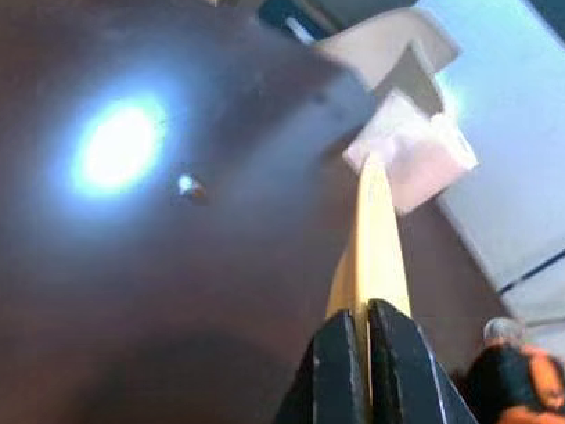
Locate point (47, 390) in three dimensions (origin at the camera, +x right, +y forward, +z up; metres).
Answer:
(-0.087, 0.208, -0.066)

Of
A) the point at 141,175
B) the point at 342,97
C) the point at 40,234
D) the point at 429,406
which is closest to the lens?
the point at 429,406

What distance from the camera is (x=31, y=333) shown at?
21.8 centimetres

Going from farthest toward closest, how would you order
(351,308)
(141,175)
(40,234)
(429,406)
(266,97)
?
1. (266,97)
2. (141,175)
3. (40,234)
4. (351,308)
5. (429,406)

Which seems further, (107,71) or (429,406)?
(107,71)

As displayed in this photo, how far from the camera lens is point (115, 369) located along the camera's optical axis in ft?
0.768

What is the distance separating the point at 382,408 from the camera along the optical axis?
78mm

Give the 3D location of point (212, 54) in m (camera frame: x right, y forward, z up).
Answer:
(-0.061, 0.500, 0.136)

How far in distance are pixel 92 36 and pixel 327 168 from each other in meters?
0.241

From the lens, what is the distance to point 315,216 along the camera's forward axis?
451mm

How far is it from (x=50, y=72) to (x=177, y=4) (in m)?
0.221

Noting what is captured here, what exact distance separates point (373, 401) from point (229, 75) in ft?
1.467

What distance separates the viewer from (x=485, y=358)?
499 millimetres

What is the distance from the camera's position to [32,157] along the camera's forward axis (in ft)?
0.911

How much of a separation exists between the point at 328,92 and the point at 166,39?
0.940 feet

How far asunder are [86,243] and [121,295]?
30 millimetres

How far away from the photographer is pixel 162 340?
0.261 meters

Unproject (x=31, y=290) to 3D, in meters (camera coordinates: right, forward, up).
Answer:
(-0.102, 0.231, -0.032)

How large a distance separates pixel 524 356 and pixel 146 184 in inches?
14.32

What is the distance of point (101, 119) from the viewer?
0.334 metres

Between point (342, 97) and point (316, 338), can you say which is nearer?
point (316, 338)

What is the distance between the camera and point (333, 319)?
96 mm

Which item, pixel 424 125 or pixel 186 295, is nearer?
pixel 186 295
